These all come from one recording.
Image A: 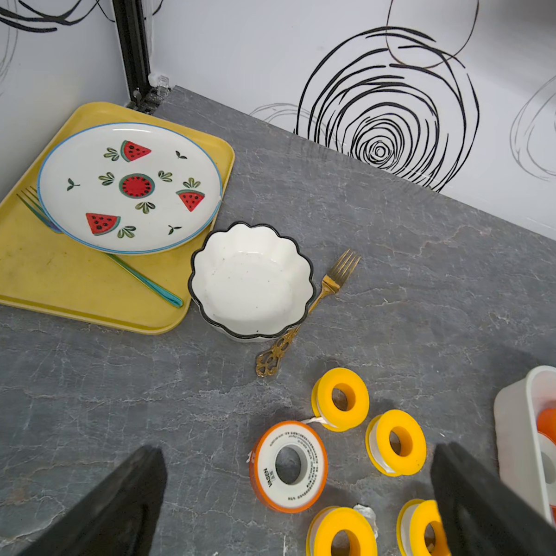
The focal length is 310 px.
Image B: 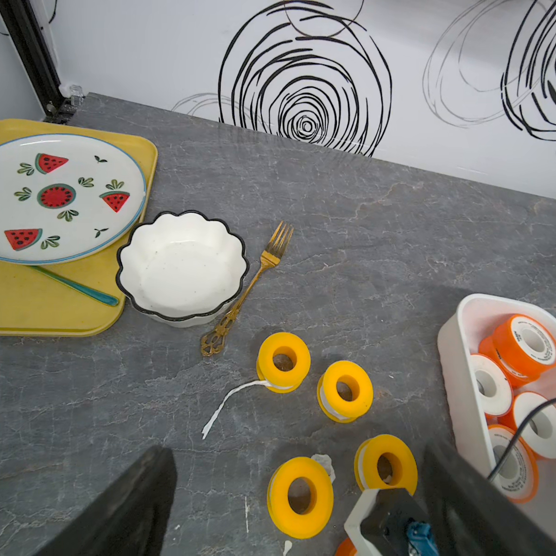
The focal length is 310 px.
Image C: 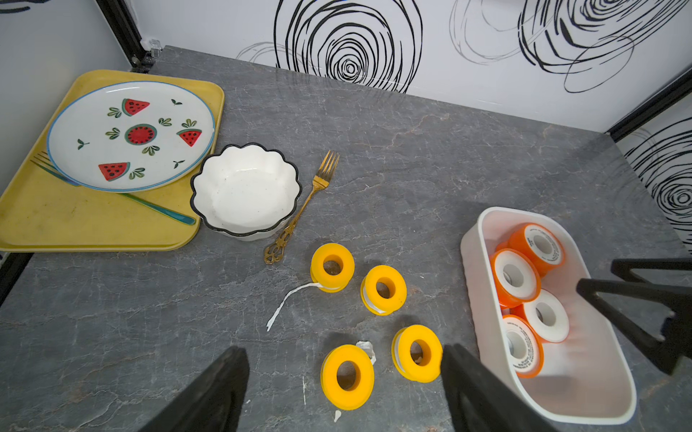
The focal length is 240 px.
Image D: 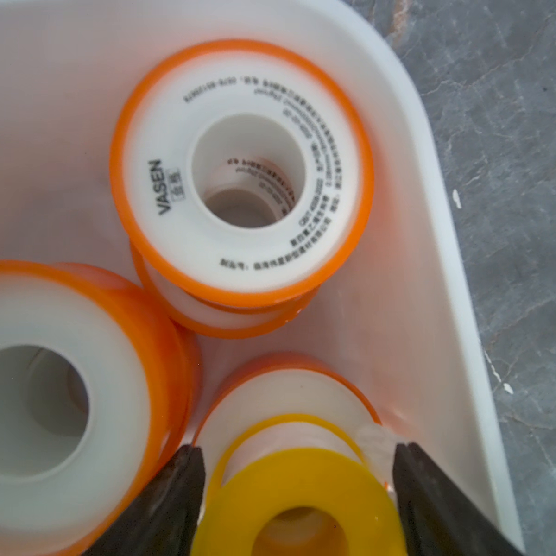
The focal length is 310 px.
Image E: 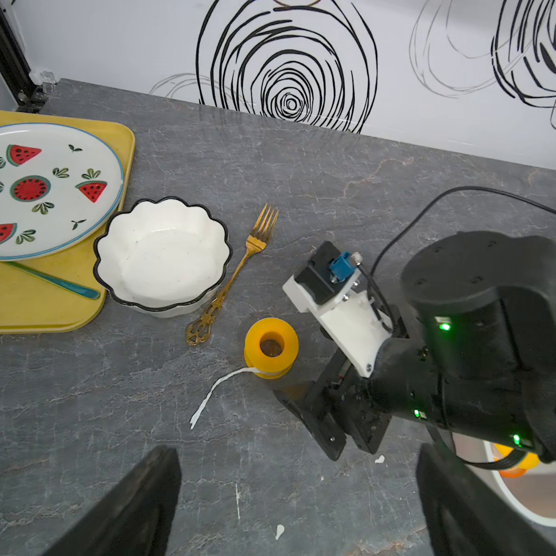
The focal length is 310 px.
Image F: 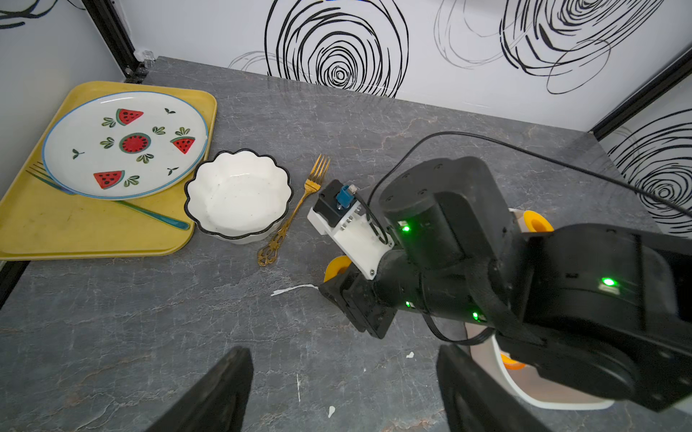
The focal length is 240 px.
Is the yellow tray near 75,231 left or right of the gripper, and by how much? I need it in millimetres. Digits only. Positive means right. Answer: -346
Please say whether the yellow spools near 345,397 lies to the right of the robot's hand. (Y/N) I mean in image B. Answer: Y
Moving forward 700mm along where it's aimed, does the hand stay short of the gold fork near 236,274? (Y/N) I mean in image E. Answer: N
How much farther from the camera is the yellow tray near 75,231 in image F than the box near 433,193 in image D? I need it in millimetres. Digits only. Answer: 232
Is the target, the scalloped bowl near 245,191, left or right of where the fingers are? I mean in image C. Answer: left
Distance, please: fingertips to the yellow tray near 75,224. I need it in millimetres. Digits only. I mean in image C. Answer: 399
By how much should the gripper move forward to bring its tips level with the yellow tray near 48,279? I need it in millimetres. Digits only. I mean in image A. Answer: 231
